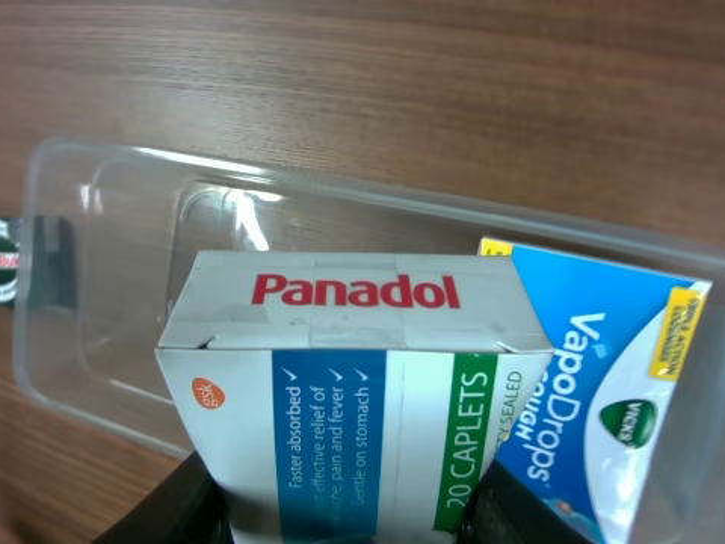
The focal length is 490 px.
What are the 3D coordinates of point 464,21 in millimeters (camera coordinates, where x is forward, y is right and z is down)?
(265, 55, -136)

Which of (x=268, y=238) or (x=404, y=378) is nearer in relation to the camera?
(x=404, y=378)

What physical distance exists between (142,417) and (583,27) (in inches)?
14.26

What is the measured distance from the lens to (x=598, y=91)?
253 mm

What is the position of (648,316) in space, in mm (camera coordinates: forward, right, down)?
(181, 105, 16)

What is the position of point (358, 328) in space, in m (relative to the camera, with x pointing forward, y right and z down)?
(0.065, -0.001, 0.008)

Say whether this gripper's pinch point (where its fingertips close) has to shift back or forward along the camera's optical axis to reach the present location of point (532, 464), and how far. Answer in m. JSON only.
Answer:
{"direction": "forward", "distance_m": 0.106}

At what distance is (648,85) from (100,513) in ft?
1.469

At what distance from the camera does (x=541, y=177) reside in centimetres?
26.3

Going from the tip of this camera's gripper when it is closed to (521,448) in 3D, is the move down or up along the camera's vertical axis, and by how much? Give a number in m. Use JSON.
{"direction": "down", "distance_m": 0.038}

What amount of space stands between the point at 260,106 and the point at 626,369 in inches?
9.47

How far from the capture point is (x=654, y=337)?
7.11 inches

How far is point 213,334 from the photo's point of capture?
0.065 metres

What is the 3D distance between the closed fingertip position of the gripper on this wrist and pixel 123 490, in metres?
0.331

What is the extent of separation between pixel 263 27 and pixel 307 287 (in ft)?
0.891

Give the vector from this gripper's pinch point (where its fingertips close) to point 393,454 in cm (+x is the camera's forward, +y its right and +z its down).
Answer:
(-2.5, 0.6, -0.8)

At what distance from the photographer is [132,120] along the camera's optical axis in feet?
1.051

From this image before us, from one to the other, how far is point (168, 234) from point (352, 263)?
0.276 meters

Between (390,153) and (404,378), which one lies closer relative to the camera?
(404,378)

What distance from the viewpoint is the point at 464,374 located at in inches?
2.50

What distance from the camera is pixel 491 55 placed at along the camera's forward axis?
0.264 metres

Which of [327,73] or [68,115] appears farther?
[68,115]

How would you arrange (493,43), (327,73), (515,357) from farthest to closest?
(327,73) > (493,43) > (515,357)

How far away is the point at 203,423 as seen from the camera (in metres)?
0.068

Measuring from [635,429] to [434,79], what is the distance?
198 mm

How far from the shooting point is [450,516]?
0.076 meters

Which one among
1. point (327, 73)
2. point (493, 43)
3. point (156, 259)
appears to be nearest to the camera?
point (493, 43)
